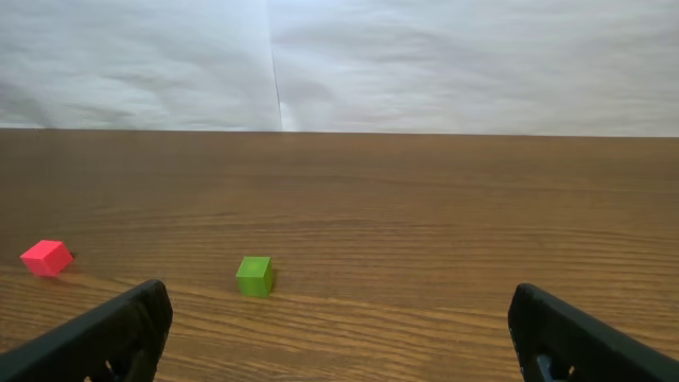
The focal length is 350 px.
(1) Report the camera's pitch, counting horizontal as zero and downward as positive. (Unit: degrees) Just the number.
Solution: 32
